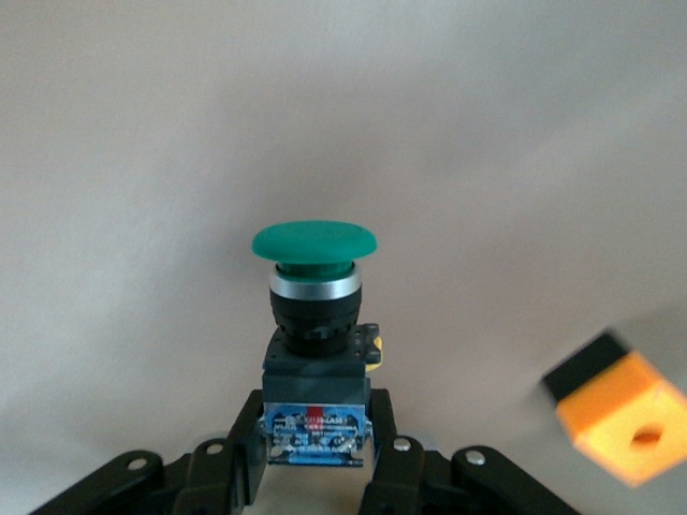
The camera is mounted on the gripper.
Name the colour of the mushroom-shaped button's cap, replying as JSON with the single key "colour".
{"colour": "green"}
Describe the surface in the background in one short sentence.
It is a plain, smooth, light grey surface with soft shadows.
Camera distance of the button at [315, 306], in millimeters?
Relative to the camera, the button at [315, 306] sits at a depth of 125 mm.
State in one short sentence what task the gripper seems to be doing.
The gripper seems to be holding or picking up a push-button switch.
